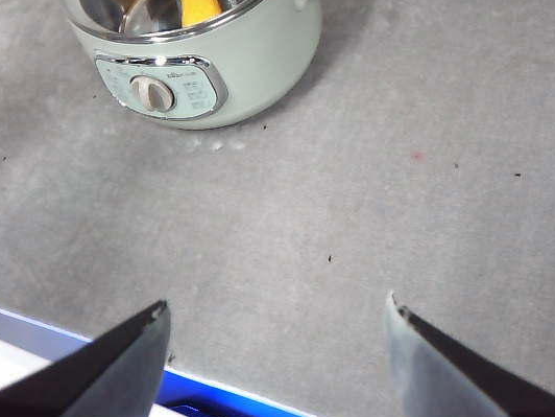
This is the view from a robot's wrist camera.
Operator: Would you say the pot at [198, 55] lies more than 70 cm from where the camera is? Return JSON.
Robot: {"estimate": false}
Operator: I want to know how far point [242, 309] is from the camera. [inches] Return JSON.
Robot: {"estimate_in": 16.0}
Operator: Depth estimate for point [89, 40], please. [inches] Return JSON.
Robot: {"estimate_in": 16.2}
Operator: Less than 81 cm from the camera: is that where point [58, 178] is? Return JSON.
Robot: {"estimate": true}
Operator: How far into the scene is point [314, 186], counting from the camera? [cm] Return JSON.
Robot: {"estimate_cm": 45.1}
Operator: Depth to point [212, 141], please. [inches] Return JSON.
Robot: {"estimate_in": 19.6}
